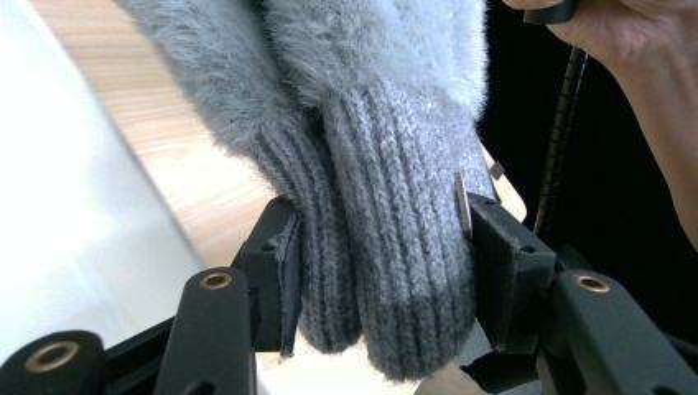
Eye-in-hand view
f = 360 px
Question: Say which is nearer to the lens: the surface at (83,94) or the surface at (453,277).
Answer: the surface at (453,277)

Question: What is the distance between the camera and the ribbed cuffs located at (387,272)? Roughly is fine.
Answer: ~8 centimetres

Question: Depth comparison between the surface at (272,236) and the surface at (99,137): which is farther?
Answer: the surface at (99,137)

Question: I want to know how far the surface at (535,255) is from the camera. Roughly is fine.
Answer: ~7 centimetres

